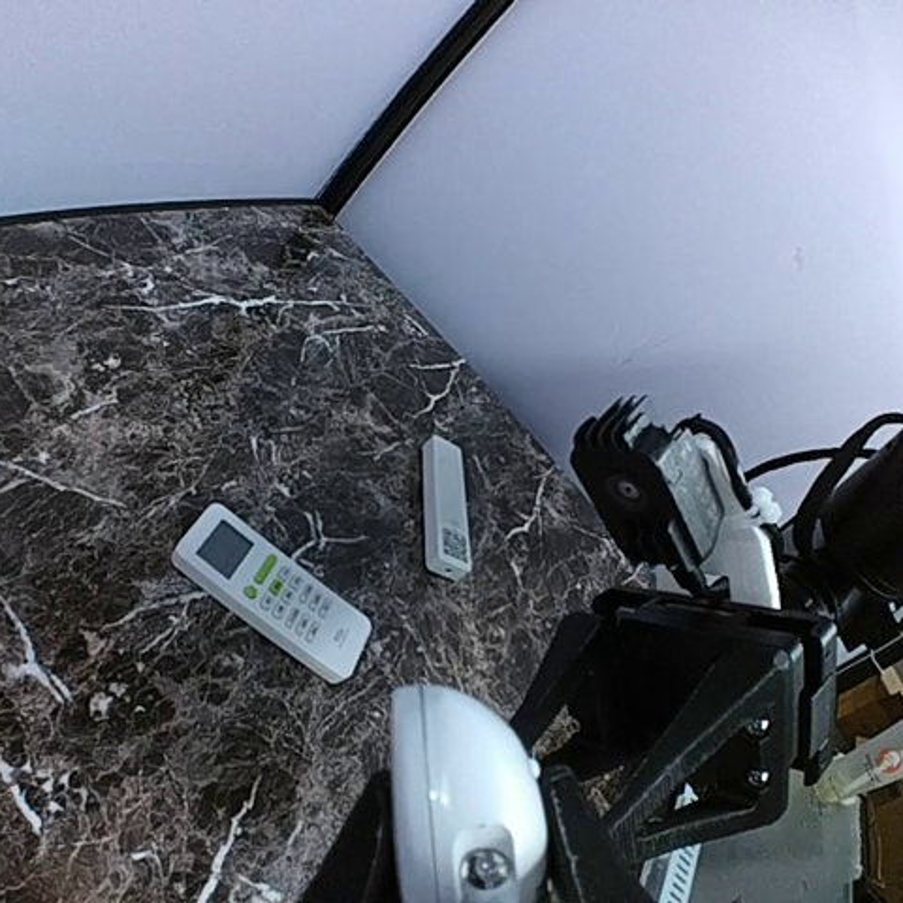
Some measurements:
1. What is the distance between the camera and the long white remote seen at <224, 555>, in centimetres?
38.8 centimetres from the camera.
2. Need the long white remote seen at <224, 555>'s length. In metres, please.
Somewhere around 0.137 metres.
